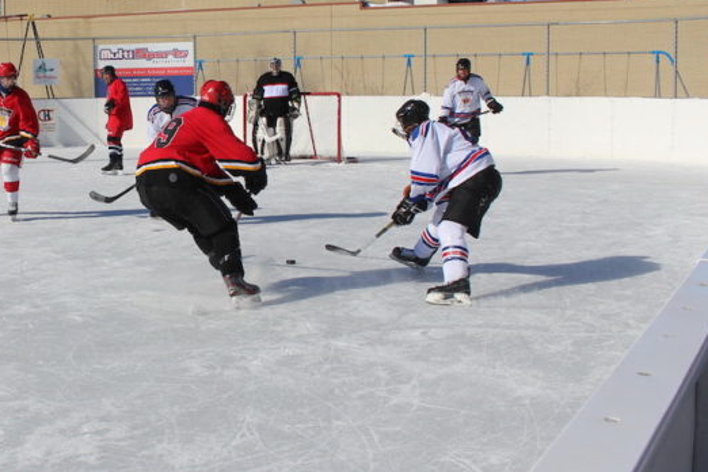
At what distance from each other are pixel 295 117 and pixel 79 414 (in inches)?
419

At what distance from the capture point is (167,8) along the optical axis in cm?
2887

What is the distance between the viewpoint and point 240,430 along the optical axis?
3341 millimetres

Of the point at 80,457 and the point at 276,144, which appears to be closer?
the point at 80,457

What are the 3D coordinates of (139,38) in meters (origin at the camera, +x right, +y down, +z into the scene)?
(-5.24, -4.81, 25.17)

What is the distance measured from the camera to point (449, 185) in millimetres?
5293

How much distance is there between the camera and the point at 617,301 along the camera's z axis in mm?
5218

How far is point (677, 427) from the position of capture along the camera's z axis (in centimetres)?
173

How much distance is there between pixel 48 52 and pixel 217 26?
4.73m

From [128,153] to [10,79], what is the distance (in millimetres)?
7777

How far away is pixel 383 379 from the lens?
392 centimetres

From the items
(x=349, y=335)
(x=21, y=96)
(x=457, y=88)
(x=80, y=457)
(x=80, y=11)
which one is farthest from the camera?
(x=80, y=11)

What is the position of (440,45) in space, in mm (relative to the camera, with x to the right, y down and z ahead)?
(1965, -4345, 23509)

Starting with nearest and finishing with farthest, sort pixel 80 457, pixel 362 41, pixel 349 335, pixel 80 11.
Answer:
pixel 80 457 → pixel 349 335 → pixel 362 41 → pixel 80 11

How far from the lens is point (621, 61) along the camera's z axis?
2162 cm

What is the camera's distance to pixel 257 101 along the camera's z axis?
14.0 meters

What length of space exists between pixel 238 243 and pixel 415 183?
965 mm

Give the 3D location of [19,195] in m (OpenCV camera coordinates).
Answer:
(-3.36, -0.40, 10.36)

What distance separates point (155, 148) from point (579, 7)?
18709 mm

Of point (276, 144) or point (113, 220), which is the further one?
point (276, 144)

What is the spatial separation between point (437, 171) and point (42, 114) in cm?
1351

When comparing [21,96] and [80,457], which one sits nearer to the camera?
[80,457]

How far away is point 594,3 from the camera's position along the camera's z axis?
2224 cm
